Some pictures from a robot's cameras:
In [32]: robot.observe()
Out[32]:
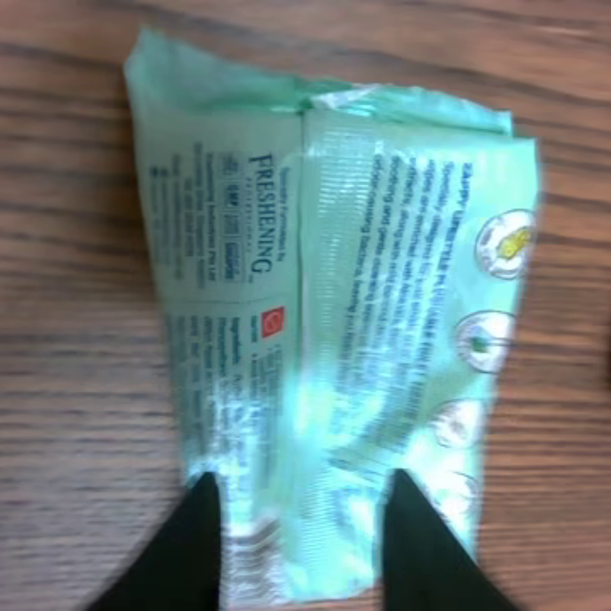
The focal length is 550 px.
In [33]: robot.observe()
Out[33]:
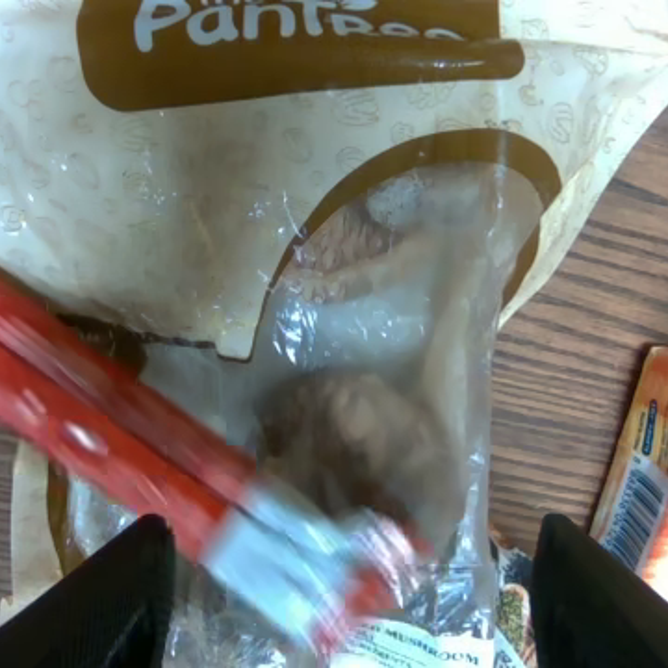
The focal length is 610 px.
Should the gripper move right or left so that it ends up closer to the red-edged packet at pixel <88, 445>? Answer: left
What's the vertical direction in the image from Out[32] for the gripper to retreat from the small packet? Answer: down
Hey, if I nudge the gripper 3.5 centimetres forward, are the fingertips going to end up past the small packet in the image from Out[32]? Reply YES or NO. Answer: YES
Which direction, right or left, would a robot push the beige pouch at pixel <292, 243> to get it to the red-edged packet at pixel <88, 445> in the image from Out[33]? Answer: left
